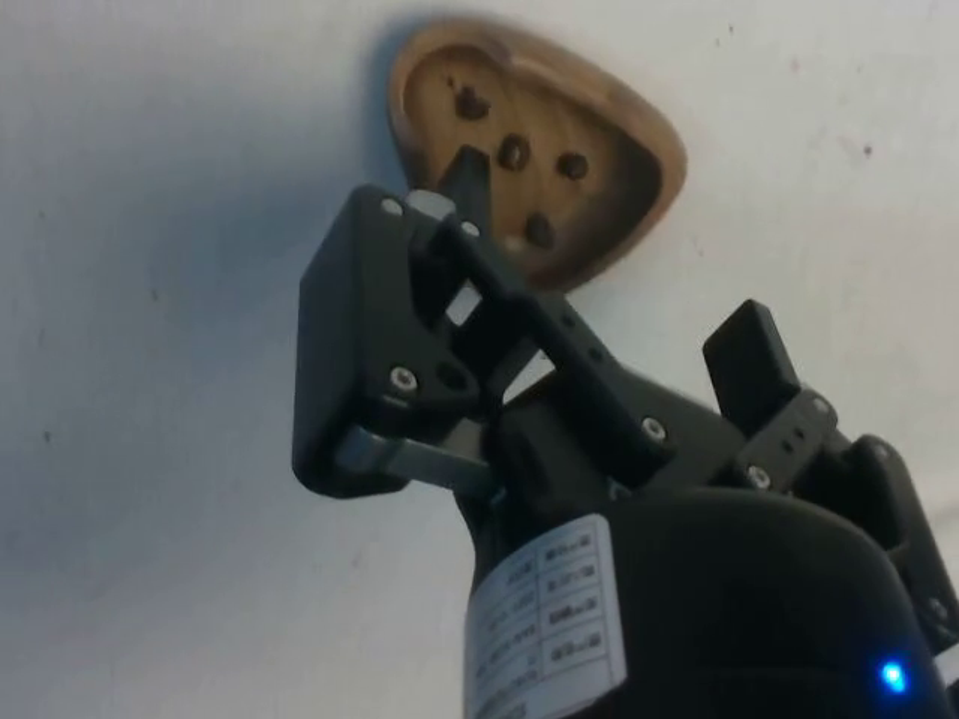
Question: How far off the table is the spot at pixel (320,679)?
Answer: 0.0 centimeters

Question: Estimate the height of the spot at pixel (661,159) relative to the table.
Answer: 1.8 centimeters

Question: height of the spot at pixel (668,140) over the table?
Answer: 1.6 centimeters

